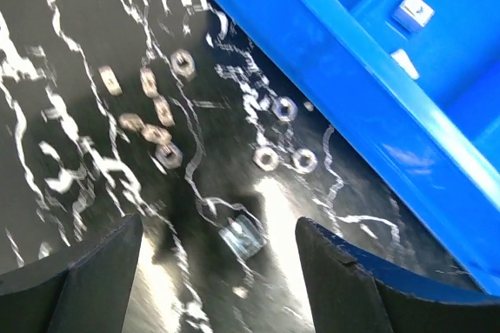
Tell me how wide the silver nut seen at (x=168, y=154) is. Use millimeters. Tell me briefly.
The breadth of the silver nut seen at (x=168, y=154) is about 18 mm.
Say the depth of the silver nut seen at (x=168, y=154). Use millimeters. Tell me briefly.
The camera is separated from the silver nut seen at (x=168, y=154) by 212 mm.
what is distance of the bright blue rectangular plastic tray to the camera
Use millimeters. Tell me briefly.
The bright blue rectangular plastic tray lies at roughly 132 mm from the camera.
